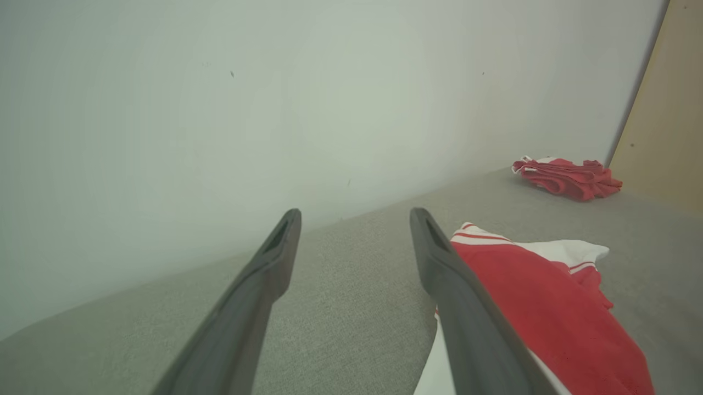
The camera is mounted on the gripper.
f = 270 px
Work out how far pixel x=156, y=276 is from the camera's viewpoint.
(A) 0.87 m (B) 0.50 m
B
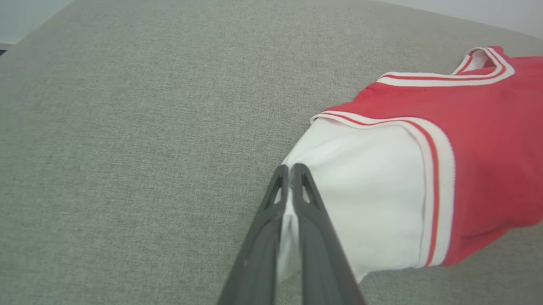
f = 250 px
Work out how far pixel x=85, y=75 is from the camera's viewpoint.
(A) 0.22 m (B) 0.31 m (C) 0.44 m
A
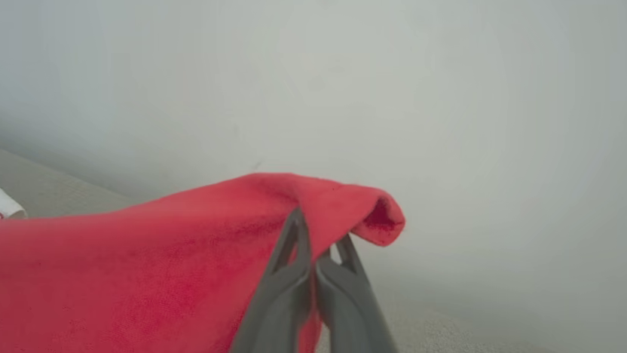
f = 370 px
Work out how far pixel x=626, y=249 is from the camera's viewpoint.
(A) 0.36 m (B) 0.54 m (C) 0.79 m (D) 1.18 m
A
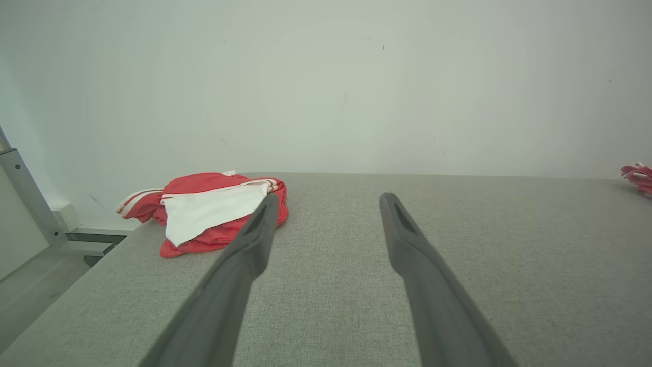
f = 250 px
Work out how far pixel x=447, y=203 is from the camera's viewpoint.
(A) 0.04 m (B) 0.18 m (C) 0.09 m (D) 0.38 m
D
